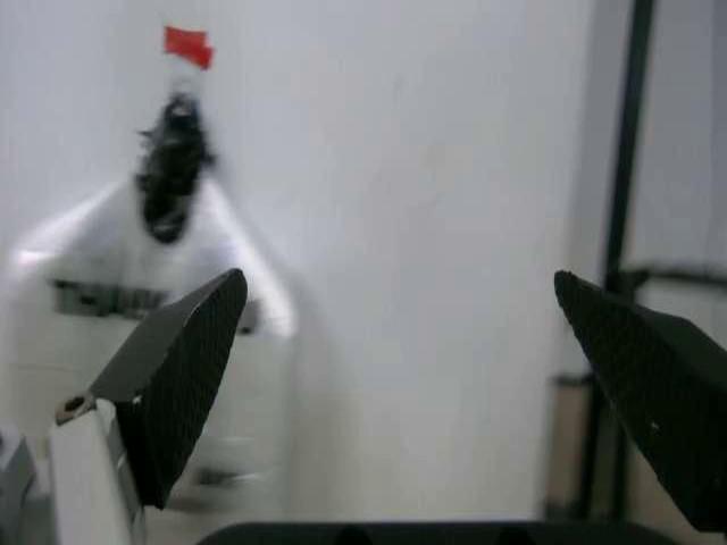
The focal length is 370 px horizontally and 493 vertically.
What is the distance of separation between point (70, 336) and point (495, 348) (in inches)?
20.29

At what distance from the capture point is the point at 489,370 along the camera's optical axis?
484 millimetres

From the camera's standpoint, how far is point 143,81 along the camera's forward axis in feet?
1.453

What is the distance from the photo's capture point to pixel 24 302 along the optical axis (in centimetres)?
40.9

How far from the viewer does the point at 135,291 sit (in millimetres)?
428

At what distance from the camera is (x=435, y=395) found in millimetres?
480

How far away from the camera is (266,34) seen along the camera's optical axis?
45.1cm

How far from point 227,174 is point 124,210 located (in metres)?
0.121

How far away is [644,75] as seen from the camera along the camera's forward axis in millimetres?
810

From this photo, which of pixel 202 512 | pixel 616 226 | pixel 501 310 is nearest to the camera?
pixel 202 512

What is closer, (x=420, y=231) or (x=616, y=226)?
(x=420, y=231)

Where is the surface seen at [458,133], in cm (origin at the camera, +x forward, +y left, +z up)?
(47.2, -12.7, 13.8)

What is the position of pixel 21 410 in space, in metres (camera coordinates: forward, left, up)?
(0.416, 0.384, -0.114)

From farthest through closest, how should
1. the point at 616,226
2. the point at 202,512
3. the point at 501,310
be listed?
the point at 616,226
the point at 501,310
the point at 202,512

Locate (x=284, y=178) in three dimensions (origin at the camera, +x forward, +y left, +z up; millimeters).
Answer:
(458, 93, 91)

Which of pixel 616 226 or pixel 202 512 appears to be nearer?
pixel 202 512

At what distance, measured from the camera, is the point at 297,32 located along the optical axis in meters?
0.454

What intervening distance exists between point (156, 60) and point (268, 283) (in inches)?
9.80

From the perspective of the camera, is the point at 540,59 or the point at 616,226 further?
the point at 616,226

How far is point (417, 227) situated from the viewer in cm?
47.2

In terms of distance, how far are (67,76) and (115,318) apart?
22.5 cm

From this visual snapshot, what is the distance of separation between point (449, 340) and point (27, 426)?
1.650 feet

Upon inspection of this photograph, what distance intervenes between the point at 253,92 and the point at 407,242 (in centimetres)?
23.6
